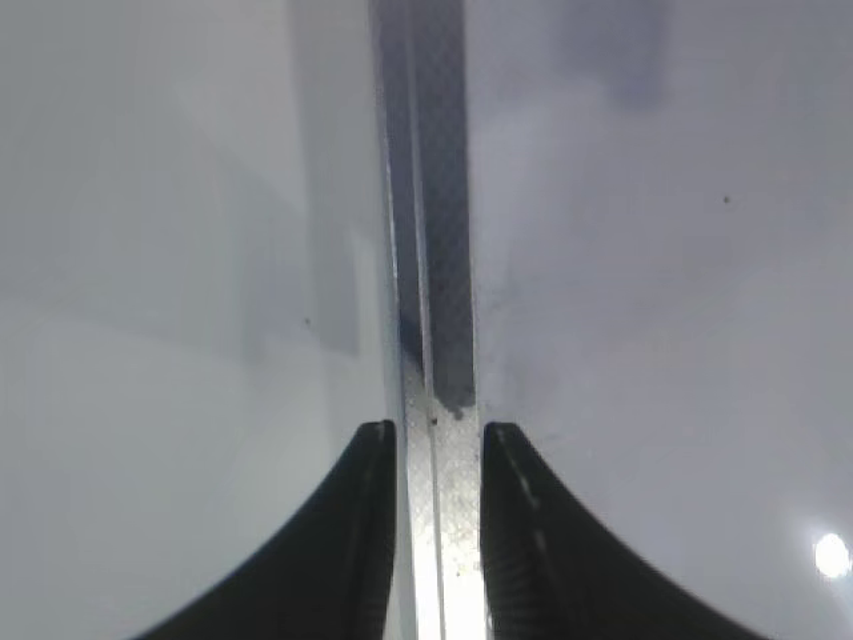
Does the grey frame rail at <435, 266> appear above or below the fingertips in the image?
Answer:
above
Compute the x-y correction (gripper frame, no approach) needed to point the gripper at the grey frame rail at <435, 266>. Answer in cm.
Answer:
left 0.1 cm; up 2.9 cm
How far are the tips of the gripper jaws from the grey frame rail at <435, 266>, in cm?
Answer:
4.3 cm
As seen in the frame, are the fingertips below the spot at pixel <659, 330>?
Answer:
yes
